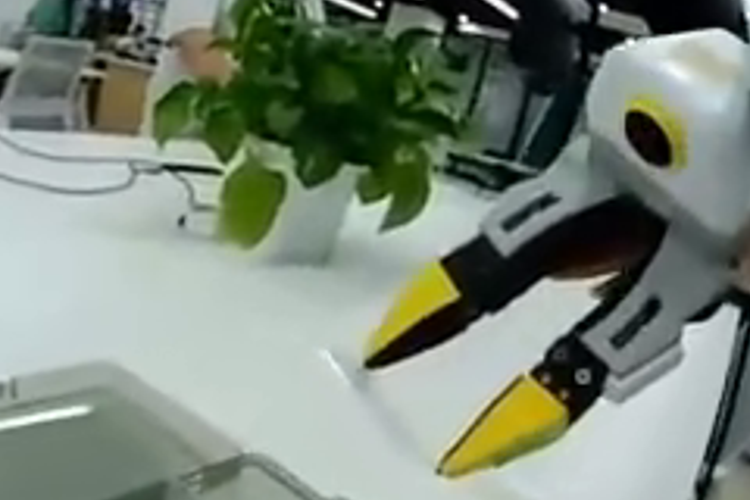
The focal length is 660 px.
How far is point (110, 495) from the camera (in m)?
0.266
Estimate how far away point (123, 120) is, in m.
4.009
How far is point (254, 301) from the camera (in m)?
0.614
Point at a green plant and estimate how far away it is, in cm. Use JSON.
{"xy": [348, 95], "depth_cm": 66.3}
